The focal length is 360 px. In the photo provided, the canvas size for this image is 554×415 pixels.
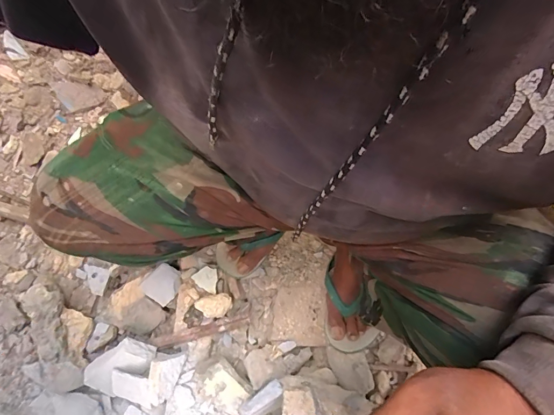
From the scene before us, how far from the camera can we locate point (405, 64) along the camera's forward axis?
0.187m

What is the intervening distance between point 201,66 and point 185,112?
0.069 meters

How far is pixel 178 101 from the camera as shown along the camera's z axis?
30.3 cm

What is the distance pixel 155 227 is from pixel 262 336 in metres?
0.439

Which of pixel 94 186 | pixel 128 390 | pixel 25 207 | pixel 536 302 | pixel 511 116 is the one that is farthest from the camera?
pixel 25 207

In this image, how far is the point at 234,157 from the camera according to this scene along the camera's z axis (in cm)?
34.5

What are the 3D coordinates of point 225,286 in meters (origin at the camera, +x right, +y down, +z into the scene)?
(-0.112, 0.169, 0.782)

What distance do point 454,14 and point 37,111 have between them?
1028mm

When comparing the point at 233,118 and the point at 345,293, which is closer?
the point at 233,118

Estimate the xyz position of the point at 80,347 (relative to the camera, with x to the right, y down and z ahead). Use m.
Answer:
(-0.400, 0.285, 0.740)

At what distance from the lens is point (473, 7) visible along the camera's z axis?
15.8cm

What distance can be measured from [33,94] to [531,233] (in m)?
1.080

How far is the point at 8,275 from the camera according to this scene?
76.3 centimetres

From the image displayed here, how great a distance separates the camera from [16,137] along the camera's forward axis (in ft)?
2.864

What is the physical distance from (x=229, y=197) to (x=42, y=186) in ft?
0.681

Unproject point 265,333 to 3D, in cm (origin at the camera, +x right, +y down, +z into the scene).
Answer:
(-2.4, 26.4, 76.4)

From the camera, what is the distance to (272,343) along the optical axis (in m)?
0.736

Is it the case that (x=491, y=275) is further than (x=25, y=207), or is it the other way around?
(x=25, y=207)

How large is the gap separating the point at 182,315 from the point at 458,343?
0.556 metres

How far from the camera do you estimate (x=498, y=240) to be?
36.7 centimetres

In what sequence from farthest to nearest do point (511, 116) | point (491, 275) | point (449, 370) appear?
point (491, 275)
point (449, 370)
point (511, 116)

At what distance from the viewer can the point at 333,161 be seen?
0.284m

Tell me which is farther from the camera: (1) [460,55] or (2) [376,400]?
(2) [376,400]
